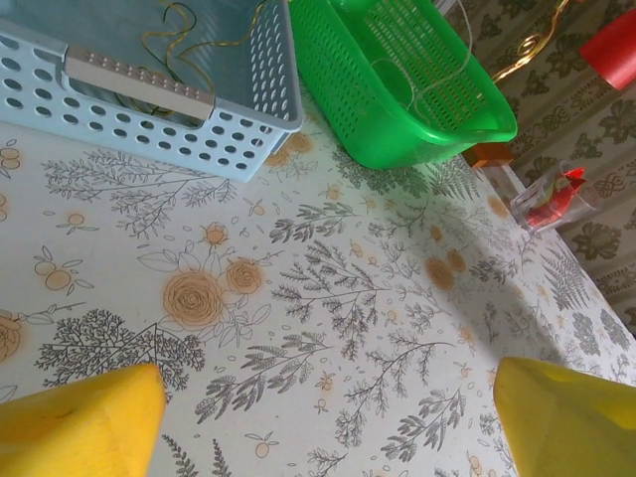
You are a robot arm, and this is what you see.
> Find the gripper displacement, left-right and up-down in the camera view, that aligns it with the pale blue basket near (43,83). In centimeters, please.
Left by 16.4cm, up by 5.6cm
> whats the distance gripper tips -> the green basket near (345,39)
In centimeters, please.
34.6cm
> How far forward of the tool tip is the pale blue basket near (43,83), along the tool axis? In centimeters, please.
17.0cm
